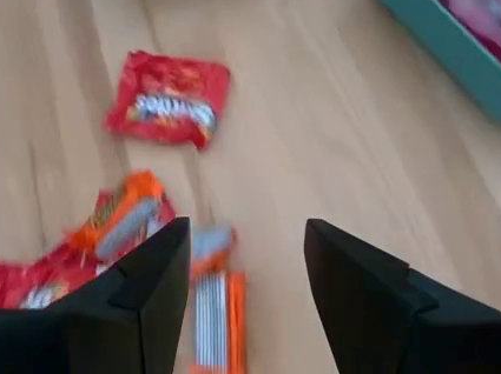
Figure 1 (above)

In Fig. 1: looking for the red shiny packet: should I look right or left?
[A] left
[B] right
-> A
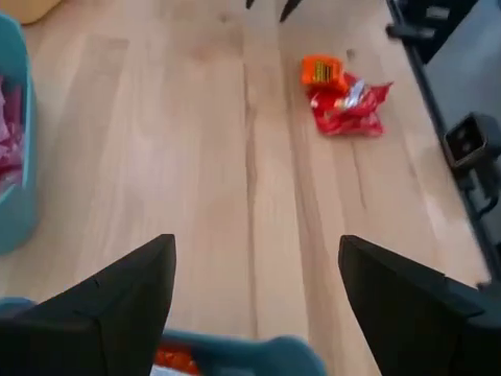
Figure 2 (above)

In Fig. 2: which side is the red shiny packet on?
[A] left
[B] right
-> B
